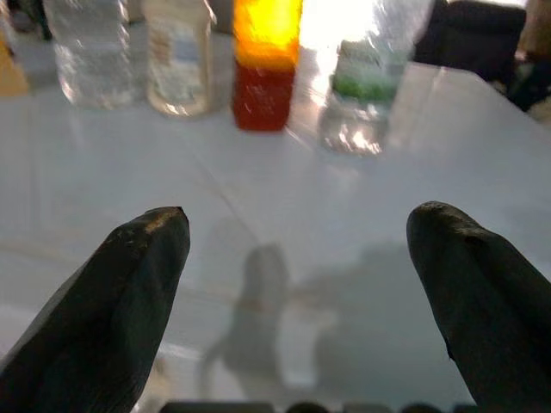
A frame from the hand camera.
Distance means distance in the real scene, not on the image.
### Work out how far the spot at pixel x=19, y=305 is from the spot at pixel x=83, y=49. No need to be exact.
about 24 centimetres

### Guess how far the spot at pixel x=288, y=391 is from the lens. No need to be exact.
about 14 centimetres

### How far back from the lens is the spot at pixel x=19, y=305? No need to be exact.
about 15 centimetres

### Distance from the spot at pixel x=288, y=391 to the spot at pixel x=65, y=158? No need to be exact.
about 22 centimetres

